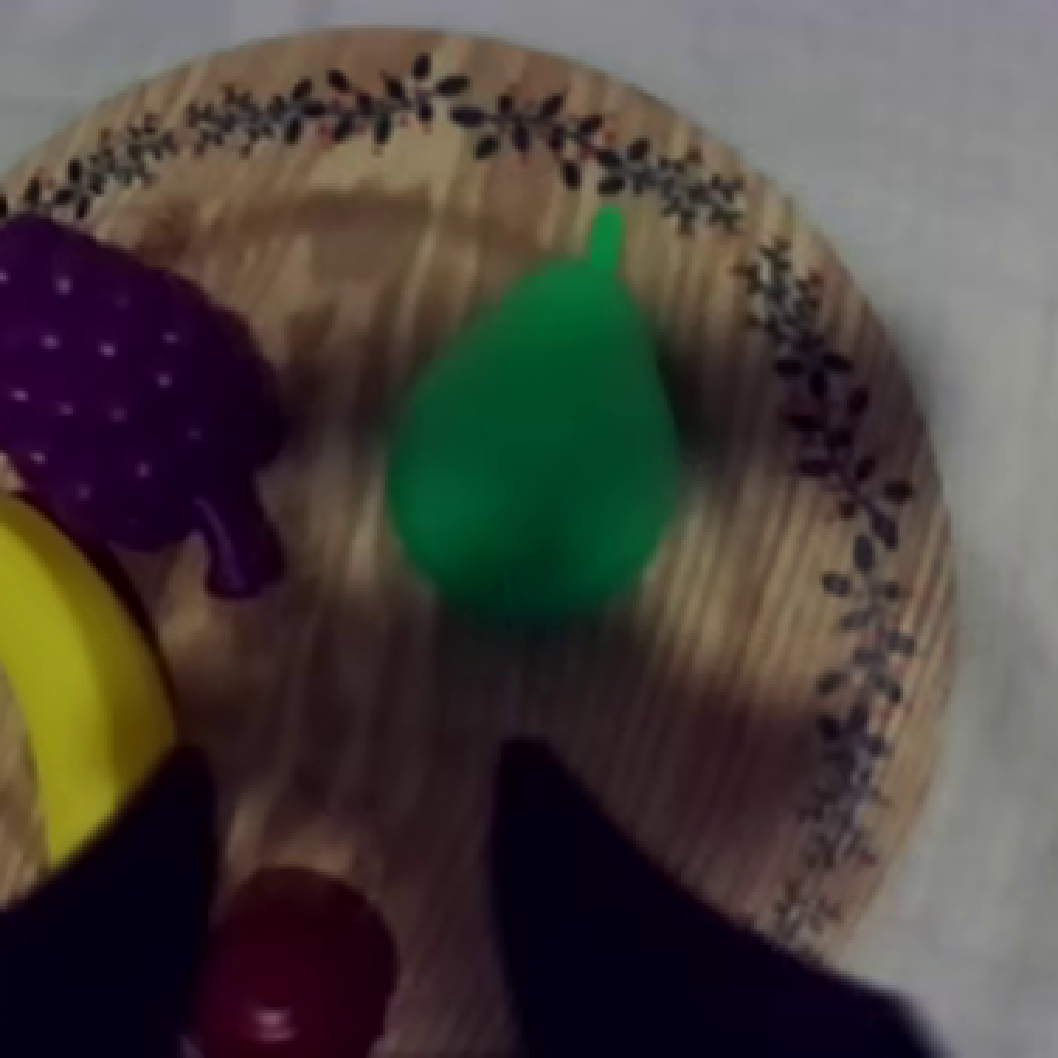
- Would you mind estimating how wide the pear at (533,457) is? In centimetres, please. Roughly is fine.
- 6cm
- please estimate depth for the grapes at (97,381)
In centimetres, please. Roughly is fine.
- 24cm
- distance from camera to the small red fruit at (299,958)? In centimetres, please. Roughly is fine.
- 23cm
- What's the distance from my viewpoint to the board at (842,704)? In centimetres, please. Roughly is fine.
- 24cm
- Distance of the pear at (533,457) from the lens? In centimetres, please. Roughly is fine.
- 21cm
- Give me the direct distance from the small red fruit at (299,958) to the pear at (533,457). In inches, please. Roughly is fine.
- 5in
